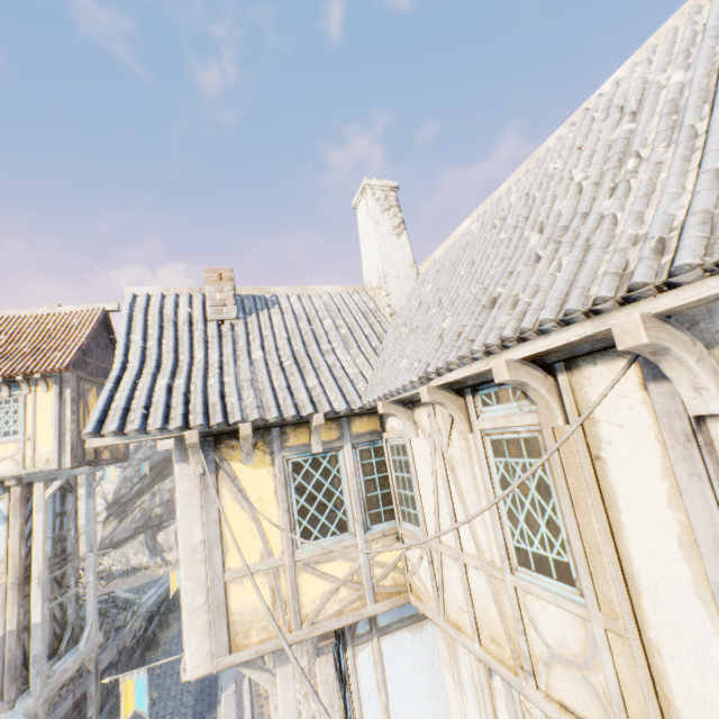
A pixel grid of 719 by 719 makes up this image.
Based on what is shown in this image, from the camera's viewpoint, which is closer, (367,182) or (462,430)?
(462,430)

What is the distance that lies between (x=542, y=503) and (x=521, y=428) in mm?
626

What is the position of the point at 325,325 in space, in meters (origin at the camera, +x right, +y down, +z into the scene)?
(-0.70, -0.70, 7.30)

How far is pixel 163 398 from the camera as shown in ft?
16.0

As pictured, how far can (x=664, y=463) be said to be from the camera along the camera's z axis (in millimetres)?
2129

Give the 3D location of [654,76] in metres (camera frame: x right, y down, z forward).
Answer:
(2.62, -2.51, 3.20)

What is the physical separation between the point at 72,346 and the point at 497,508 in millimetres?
13939

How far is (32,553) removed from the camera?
11.5 meters

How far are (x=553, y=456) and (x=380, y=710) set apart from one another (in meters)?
5.46

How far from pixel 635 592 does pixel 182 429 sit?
15.4ft

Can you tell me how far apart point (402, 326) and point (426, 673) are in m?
5.75

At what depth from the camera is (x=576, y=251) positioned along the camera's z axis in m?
2.56

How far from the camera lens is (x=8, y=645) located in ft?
33.0

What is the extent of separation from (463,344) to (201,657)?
4.98 m

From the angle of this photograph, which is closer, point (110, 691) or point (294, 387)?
point (294, 387)

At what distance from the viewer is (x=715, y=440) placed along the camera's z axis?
1970mm

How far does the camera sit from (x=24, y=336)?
12617 mm

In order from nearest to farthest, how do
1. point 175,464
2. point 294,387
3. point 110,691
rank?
point 175,464 → point 294,387 → point 110,691

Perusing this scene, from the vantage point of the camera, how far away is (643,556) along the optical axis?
2.28m

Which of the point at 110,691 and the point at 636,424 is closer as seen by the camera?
the point at 636,424

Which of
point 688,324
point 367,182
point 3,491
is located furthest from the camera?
point 3,491

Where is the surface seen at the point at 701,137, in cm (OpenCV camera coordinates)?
(211, -137, 222)

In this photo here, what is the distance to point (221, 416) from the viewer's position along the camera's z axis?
4766 millimetres
